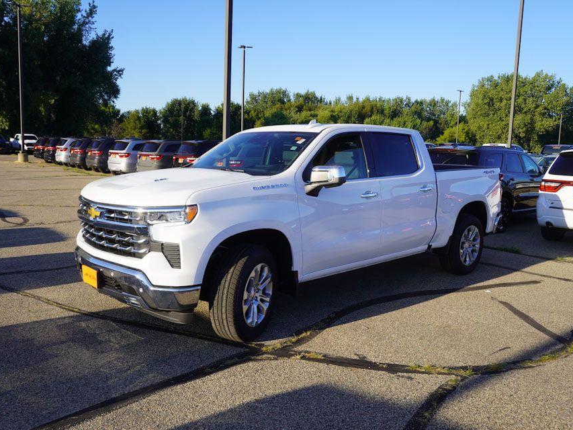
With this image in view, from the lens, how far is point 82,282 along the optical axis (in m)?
6.32

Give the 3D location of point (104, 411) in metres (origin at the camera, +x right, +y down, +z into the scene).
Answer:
(-1.17, 1.26, 3.45)

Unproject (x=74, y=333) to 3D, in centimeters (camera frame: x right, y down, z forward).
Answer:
(-189, 105, 477)

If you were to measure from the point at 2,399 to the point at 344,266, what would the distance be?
3.25 metres

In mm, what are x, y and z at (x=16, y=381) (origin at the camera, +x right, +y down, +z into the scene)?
(-1923, 1189, 3826)

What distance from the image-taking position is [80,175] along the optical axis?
24.0 m

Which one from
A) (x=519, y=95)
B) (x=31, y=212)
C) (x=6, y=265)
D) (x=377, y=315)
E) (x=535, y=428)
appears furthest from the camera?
(x=519, y=95)

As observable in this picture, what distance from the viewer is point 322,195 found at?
204 inches

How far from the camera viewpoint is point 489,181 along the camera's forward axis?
7.67 metres

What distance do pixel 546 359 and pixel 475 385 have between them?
0.97 meters

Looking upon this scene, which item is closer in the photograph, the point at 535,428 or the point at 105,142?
the point at 535,428

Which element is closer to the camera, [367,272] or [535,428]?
[535,428]

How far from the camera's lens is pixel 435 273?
7.38 metres

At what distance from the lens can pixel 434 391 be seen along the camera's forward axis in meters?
3.85

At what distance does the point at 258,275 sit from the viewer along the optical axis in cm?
473

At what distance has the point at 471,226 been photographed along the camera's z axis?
7.30 meters

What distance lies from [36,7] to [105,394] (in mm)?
49883

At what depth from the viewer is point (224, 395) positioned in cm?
372

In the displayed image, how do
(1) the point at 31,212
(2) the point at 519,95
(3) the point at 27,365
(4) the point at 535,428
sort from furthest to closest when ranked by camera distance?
(2) the point at 519,95 > (1) the point at 31,212 > (3) the point at 27,365 > (4) the point at 535,428

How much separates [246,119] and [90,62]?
31.6 metres

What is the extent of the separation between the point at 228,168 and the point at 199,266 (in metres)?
1.55

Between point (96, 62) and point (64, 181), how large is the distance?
29559mm

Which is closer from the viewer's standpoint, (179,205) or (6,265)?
(179,205)
